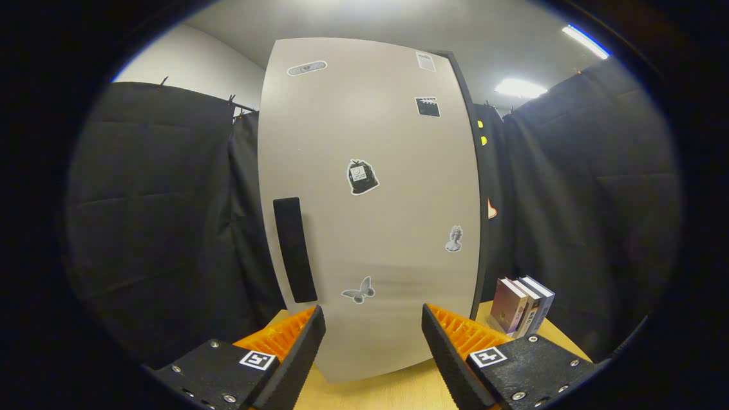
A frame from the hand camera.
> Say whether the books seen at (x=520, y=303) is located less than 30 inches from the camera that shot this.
Yes.
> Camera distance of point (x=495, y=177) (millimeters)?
1076 millimeters.
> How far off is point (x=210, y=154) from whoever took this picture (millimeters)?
762 millimeters.
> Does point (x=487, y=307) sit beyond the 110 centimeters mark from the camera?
No.
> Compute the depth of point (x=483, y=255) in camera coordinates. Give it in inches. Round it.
13 inches.
